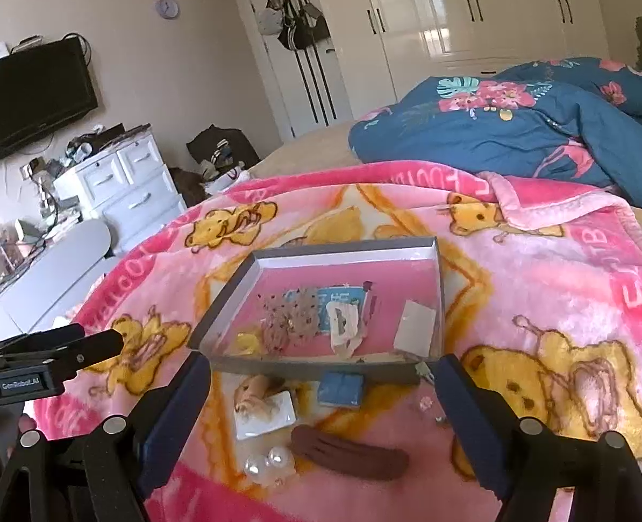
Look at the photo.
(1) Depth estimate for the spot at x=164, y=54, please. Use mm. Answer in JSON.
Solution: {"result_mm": 1897}
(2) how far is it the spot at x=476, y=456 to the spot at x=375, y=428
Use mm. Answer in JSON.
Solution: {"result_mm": 222}
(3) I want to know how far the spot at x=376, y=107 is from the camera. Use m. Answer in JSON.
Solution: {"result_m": 2.53}
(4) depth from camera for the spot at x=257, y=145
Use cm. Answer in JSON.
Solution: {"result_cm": 312}
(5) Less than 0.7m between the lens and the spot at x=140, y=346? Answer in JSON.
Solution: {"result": true}
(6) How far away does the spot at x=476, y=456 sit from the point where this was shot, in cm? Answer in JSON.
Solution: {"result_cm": 7}
